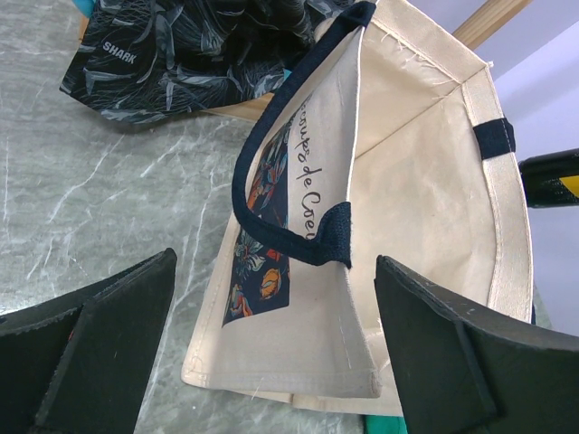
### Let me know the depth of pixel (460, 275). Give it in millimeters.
309 millimeters

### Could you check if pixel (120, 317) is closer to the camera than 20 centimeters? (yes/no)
yes

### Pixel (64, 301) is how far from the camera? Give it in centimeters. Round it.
9 centimeters

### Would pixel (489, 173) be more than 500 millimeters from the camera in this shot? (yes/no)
no

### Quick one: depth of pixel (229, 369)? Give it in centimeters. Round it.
31 centimeters

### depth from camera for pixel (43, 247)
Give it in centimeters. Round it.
33 centimeters

